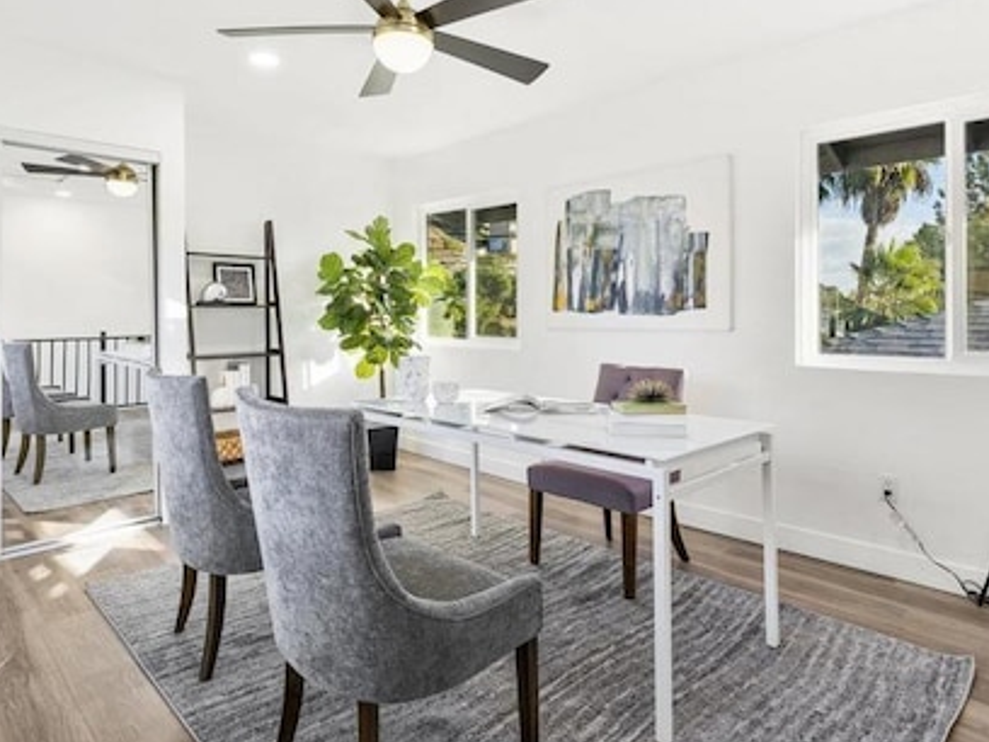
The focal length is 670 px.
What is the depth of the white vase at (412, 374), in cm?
287.5
